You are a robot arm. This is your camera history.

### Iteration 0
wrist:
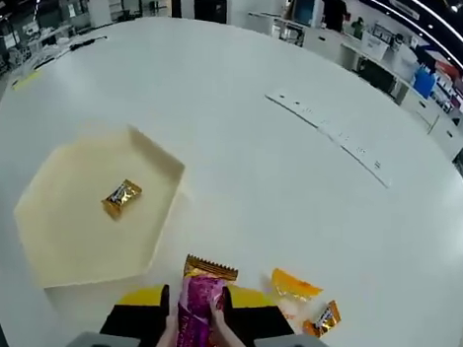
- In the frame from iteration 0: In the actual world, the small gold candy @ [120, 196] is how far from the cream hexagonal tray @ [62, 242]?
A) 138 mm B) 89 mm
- B)

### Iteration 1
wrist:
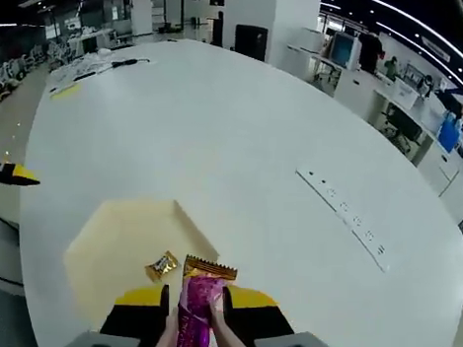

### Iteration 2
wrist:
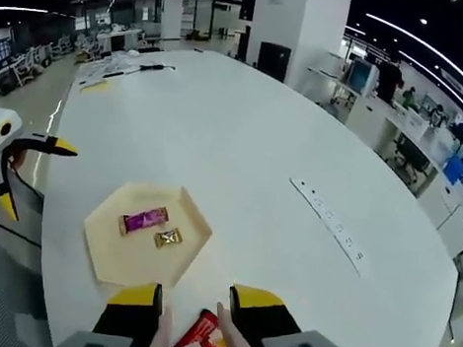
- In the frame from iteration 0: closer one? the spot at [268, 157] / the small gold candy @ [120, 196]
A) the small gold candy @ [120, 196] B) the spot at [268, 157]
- A)
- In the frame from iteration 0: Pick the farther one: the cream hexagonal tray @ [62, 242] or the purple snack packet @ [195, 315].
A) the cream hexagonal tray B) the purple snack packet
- A)
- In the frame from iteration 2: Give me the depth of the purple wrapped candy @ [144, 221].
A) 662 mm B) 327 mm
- B)
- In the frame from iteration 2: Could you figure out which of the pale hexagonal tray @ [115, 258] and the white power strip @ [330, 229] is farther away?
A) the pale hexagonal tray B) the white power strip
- B)
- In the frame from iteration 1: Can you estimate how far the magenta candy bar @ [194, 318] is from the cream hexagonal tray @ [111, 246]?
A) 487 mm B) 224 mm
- B)
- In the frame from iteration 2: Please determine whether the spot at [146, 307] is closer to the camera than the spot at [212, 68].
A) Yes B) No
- A)
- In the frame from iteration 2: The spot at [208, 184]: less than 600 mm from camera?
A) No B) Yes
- B)
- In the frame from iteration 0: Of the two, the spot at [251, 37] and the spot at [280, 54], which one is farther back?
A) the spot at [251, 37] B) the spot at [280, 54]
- A)
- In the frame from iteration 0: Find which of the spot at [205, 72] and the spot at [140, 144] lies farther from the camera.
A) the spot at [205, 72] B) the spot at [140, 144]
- A)
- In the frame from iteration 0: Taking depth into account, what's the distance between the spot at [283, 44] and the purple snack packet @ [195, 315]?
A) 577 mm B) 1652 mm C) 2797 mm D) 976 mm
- D)
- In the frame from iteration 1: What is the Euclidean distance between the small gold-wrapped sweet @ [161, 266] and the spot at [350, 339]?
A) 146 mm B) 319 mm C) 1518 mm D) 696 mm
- B)
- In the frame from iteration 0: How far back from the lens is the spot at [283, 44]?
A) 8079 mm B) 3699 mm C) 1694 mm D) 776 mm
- D)
